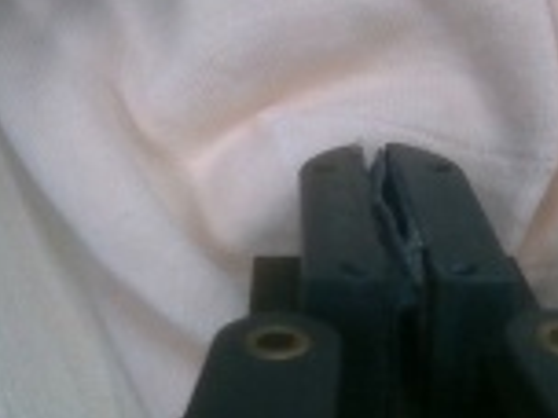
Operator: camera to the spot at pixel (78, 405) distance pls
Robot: About 4.8 inches.
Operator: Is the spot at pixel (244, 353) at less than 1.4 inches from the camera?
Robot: No.
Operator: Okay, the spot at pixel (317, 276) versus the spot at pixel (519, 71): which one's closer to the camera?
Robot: The spot at pixel (317, 276).
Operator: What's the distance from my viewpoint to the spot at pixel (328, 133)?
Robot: About 3.9 inches.
